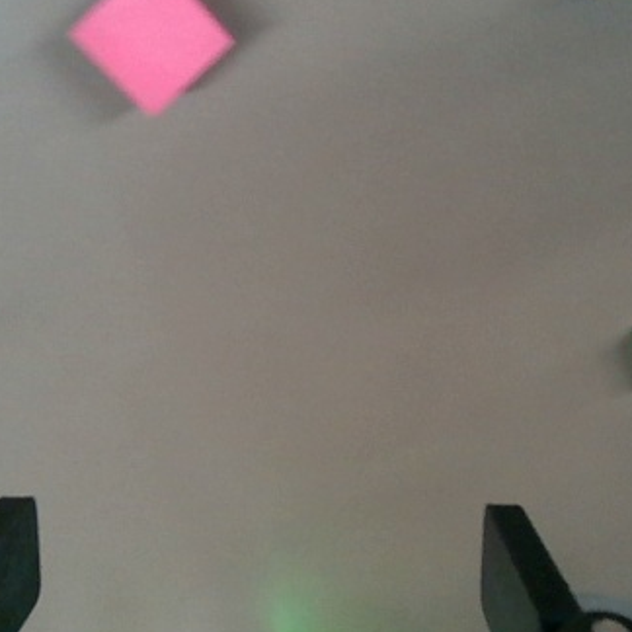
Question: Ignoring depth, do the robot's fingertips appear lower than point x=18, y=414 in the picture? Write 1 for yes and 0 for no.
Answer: 1.

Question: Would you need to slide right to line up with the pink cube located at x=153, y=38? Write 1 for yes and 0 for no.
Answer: 0

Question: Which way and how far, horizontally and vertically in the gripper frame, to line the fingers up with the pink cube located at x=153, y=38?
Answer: To center the pink cube located at x=153, y=38 on the tool axis, the gripper moves 7.1 cm to the left and 15.8 cm up.

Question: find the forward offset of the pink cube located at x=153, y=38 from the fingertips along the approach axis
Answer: The fingertips would draw level with the pink cube located at x=153, y=38 after a forward move of 24.3 cm.

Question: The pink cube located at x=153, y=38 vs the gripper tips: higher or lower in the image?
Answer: In the image, the pink cube located at x=153, y=38 appears higher than the gripper tips.

